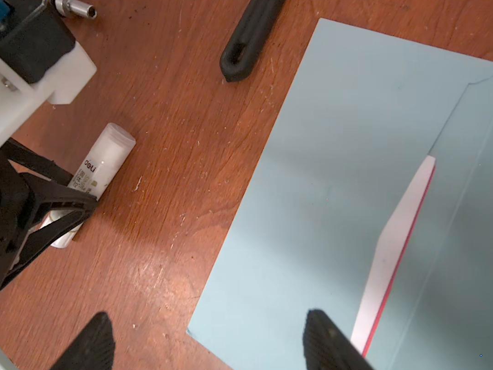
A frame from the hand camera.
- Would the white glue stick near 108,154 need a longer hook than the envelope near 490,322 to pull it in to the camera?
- Yes.
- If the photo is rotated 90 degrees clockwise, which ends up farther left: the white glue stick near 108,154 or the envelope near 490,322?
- The envelope.
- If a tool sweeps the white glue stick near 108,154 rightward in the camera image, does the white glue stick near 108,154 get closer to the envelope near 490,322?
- Yes.
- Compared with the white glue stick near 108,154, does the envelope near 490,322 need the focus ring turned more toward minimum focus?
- Yes.
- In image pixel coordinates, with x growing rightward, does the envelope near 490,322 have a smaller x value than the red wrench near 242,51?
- No.
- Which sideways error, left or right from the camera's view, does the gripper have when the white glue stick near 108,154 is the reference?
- Right.
